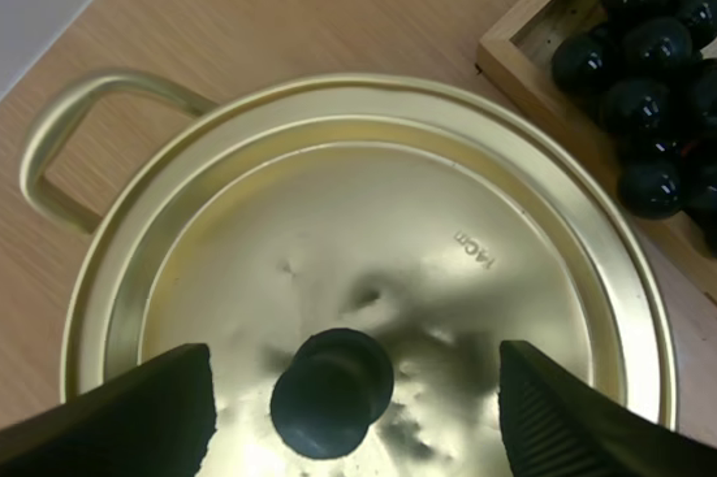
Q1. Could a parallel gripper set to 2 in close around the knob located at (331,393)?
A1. Yep.

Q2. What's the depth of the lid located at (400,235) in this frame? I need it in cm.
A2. 14 cm.

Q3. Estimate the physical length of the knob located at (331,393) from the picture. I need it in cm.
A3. 3 cm.

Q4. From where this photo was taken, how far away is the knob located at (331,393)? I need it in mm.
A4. 113 mm.

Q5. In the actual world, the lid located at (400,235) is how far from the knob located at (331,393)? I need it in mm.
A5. 48 mm.

